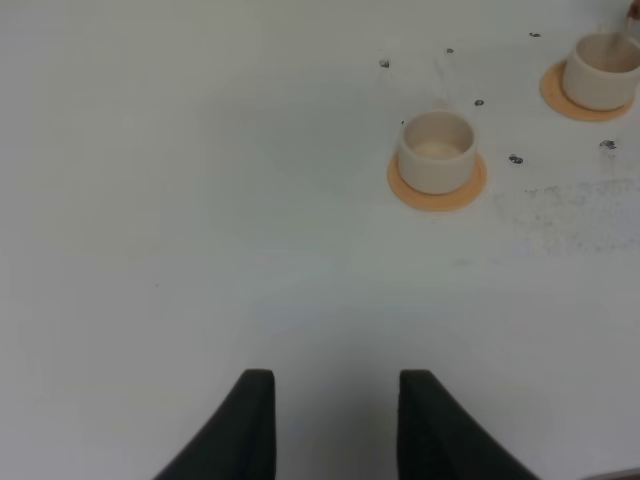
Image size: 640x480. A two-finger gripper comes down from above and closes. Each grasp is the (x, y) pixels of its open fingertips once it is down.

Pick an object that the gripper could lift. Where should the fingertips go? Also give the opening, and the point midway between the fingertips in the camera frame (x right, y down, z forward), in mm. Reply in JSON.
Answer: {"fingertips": [[383, 160], [490, 167]], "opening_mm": 77, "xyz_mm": [80, -58, 440]}

